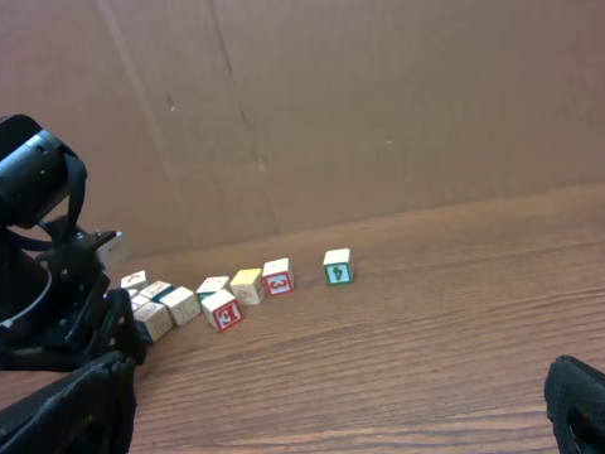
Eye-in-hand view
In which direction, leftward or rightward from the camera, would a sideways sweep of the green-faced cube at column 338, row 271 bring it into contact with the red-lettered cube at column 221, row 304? Leftward.
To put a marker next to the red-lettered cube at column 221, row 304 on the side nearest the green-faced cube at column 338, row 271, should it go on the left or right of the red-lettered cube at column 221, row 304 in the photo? Right.
